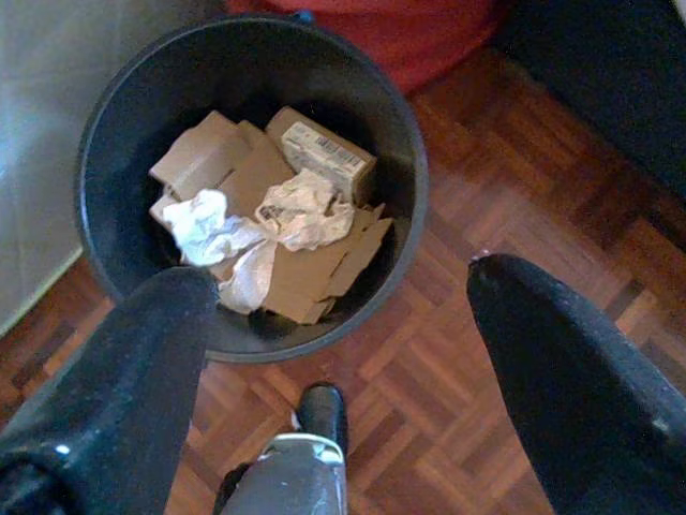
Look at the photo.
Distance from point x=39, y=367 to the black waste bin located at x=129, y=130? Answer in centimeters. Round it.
Roughly 45 centimeters in a straight line.
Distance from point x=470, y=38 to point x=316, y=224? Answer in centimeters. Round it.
Roughly 35 centimeters in a straight line.
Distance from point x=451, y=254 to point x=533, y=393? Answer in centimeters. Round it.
Roughly 57 centimeters in a straight line.
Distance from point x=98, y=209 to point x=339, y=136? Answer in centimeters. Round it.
Roughly 25 centimeters in a straight line.
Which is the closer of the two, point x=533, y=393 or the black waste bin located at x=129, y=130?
Point x=533, y=393 sits closer.
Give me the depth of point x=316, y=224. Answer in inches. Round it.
Roughly 19 inches from the viewpoint.
